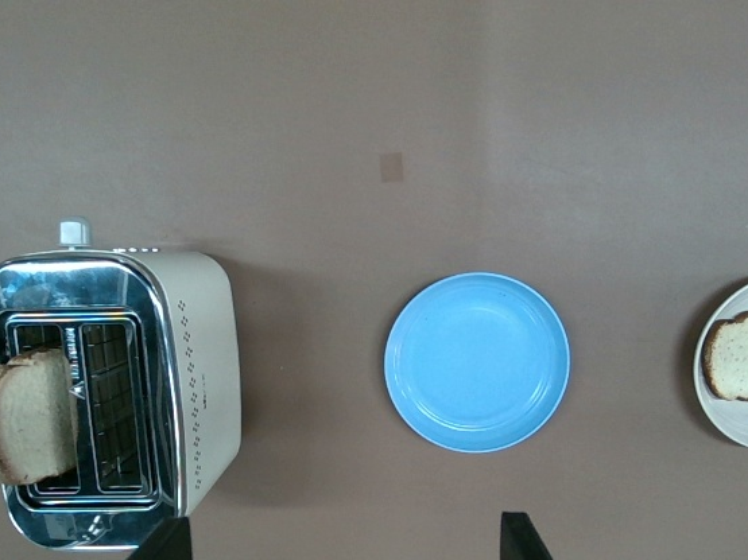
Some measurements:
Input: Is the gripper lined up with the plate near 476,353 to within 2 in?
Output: no
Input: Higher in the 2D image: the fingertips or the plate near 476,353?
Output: the plate near 476,353
